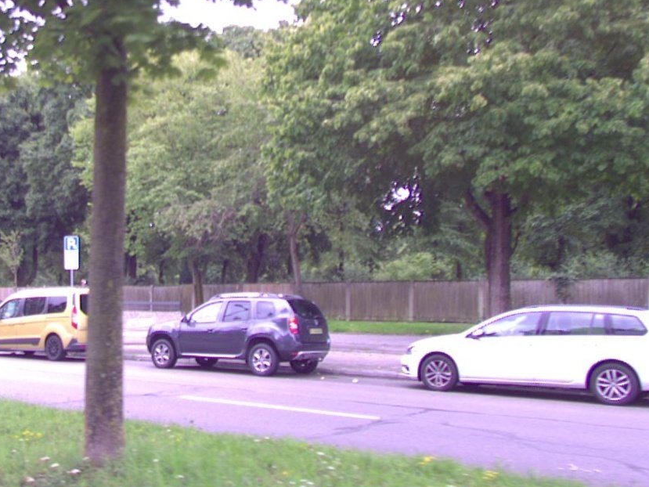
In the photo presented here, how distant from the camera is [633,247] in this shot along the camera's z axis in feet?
119

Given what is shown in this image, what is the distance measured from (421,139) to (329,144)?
2.21 meters

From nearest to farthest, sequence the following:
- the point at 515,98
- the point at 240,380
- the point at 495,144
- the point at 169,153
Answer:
the point at 240,380, the point at 495,144, the point at 515,98, the point at 169,153

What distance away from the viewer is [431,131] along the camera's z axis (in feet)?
63.9

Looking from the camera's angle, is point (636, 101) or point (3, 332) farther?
point (3, 332)

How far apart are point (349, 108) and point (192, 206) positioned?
63.7 ft

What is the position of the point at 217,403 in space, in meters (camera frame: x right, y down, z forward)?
(-1.50, 2.18, 10.85)

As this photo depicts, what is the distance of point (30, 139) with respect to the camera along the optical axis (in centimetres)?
5431

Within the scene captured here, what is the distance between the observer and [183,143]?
123 ft

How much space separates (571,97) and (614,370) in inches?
293

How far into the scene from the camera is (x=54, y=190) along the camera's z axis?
48.4 metres

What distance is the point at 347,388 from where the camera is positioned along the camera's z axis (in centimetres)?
1376

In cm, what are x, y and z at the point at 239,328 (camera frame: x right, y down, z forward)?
(-177, 170, 1609)

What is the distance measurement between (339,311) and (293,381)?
2302 cm

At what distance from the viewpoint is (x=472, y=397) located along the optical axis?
1337 centimetres

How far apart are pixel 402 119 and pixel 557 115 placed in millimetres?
3779

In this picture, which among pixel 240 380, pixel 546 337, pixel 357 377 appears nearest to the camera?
pixel 546 337

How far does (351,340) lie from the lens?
24.4 meters

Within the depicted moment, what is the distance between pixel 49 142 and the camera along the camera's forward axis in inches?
1937

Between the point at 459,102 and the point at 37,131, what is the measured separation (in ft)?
157

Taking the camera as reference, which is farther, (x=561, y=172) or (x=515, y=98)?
(x=515, y=98)

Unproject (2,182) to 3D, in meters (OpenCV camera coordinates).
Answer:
(-23.62, -4.47, 54.68)
